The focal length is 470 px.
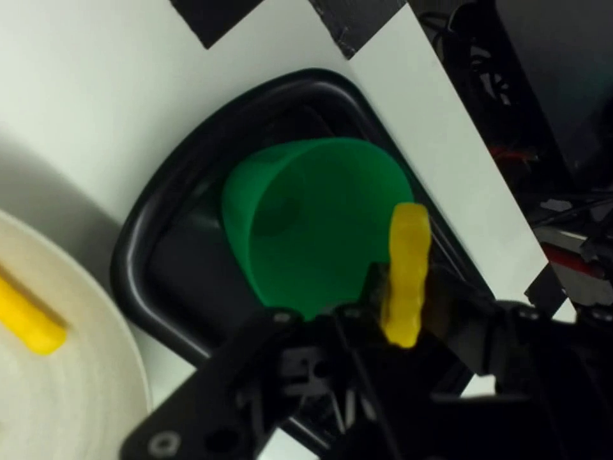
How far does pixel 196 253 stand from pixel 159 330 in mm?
44

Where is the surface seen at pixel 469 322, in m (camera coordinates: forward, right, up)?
(0.126, 0.044, -0.025)

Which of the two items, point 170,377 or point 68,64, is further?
point 170,377

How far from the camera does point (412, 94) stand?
28.3cm

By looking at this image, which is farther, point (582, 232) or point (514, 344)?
point (582, 232)

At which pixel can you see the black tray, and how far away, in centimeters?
(177,262), 24.3 centimeters

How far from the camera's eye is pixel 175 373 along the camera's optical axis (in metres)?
0.258

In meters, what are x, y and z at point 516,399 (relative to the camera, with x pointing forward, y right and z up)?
(0.089, 0.041, -0.033)

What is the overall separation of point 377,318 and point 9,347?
176 millimetres

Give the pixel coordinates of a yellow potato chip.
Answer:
(409, 246)

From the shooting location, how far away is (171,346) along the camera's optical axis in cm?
23.0

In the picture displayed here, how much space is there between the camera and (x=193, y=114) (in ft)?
0.757

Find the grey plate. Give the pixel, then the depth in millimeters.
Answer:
[53,398], 225 millimeters

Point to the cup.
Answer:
(322, 224)

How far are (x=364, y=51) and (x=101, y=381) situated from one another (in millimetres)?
220

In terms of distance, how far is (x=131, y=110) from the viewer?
0.717 ft

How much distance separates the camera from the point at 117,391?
0.739 ft

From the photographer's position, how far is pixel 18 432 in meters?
0.222

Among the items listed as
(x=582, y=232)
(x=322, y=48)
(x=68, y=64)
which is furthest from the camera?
(x=582, y=232)

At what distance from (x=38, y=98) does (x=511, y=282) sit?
33.4 cm

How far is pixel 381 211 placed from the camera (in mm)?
217
